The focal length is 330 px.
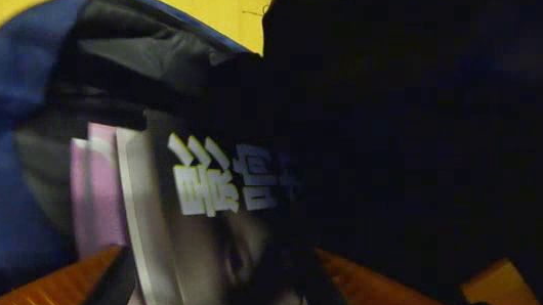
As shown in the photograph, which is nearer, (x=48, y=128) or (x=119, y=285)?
(x=119, y=285)

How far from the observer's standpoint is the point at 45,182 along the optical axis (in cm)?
14.8

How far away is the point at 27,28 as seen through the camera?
0.11 metres

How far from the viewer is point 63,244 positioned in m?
0.15

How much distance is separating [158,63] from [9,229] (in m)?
0.15

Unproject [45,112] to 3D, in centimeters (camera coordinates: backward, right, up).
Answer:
(-15.3, -12.8, 2.3)

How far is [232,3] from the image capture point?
0.41 meters

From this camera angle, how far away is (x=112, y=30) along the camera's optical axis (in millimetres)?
169

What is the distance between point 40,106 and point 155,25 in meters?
0.10

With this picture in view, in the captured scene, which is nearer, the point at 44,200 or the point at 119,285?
the point at 119,285

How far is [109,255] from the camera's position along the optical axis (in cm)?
12.9

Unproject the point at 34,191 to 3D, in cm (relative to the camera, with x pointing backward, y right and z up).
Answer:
(-14.1, -12.5, -2.8)

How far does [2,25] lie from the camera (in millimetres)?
103

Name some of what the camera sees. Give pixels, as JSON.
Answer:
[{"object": "purple book", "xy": [96, 193]}, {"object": "dark-covered book", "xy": [224, 234]}]

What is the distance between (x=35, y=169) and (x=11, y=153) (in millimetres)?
17

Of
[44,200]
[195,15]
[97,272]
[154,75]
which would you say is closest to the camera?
[97,272]

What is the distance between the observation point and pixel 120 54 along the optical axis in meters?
0.18
